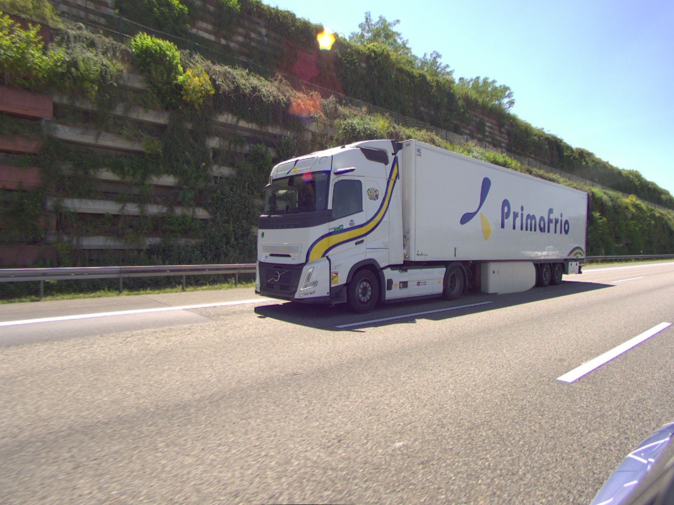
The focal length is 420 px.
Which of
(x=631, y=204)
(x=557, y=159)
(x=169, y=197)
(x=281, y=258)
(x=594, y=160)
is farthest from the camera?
(x=594, y=160)

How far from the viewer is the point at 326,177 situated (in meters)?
9.51

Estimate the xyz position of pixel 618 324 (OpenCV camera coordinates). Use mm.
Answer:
(5354, 1325, 8445)

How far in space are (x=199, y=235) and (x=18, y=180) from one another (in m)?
6.29

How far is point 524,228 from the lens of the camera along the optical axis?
15015 mm

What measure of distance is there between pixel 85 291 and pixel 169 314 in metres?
6.01

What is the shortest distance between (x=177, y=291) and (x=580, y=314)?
34.3ft

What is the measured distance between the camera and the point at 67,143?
14.3 meters

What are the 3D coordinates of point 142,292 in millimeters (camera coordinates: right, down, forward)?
(-5675, 1127, 11843)

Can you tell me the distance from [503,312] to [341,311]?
145 inches

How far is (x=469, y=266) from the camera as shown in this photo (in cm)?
1364

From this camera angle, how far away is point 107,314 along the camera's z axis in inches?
320

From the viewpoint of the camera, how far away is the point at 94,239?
14057 millimetres

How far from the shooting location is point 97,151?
15.2 metres

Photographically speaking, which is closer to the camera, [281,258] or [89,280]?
[281,258]

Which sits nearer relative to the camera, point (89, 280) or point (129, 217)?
point (89, 280)

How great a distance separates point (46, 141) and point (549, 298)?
16493 mm

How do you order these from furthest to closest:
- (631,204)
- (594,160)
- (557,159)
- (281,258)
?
(594,160), (631,204), (557,159), (281,258)

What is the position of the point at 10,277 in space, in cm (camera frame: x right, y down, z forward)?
(-814, 61, 986)

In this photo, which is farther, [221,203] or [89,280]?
[221,203]

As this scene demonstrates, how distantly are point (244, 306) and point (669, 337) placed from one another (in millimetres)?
8011

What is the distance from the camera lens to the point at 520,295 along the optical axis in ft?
42.9

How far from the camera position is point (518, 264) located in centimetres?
1481
